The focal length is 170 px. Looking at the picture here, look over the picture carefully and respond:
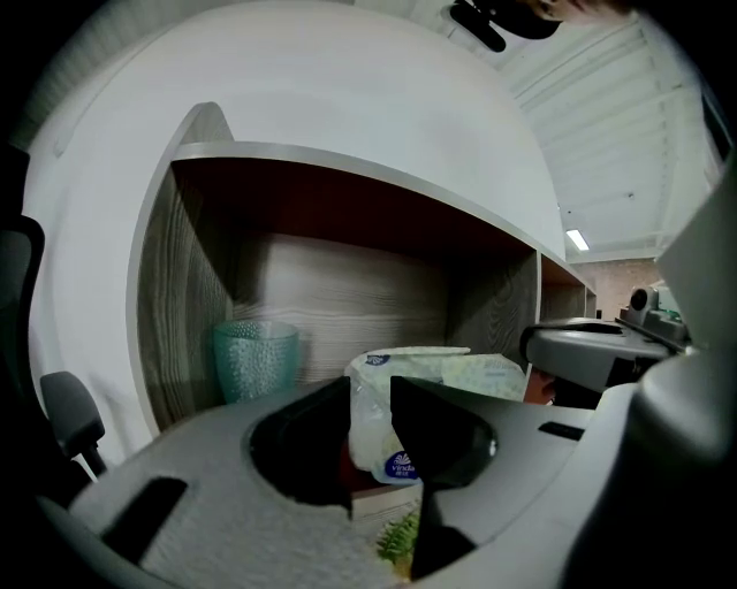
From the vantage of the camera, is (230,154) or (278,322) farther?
(278,322)

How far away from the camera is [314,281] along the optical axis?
20.7cm

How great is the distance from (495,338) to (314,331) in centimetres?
22.2

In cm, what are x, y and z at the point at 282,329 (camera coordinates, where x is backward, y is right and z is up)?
(-17.1, -9.0, -3.9)

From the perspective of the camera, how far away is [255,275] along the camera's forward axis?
0.185 meters

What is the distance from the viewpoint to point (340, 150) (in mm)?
210

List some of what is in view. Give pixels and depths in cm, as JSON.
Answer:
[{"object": "teal cup", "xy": [255, 358], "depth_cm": 11.9}]

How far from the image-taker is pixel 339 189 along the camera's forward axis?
0.322ft

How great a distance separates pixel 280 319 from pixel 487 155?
551mm

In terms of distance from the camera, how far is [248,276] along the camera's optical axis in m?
0.183

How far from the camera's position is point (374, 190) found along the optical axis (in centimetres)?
9.7

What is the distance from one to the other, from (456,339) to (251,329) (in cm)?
27.3

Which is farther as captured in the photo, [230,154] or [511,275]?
[511,275]

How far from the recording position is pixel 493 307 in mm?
187

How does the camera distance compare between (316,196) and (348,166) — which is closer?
(348,166)

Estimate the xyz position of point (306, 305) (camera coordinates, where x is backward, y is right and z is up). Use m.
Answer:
(-0.204, -0.074, -0.015)

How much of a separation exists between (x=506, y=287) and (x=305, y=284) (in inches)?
9.39

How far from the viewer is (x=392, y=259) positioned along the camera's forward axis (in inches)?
9.25
